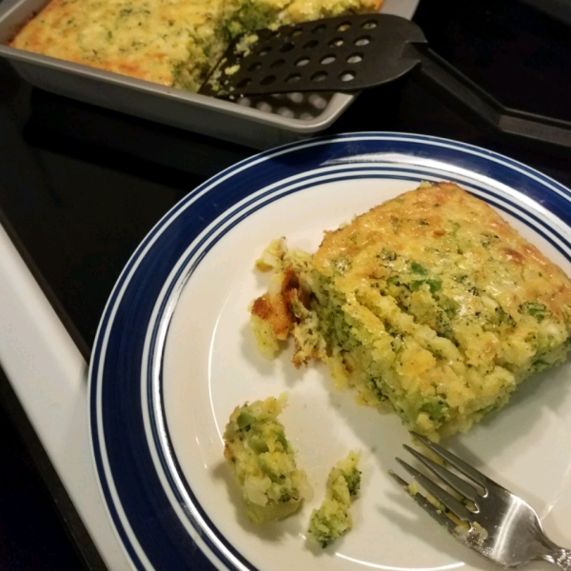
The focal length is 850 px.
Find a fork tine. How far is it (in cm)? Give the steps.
Location: (458, 463)
Edges: (411, 432), (502, 488)
Span in the image = √((502 − 411)² + (488 − 432)²) = 107 px
Real span ≈ 4.4 cm
Depth = focal length × real span ÷ span in the image = 850 × 4.4 ÷ 107 = 35.0 cm
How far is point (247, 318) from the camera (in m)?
0.41
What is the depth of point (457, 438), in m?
0.37
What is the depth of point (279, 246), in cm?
41.9
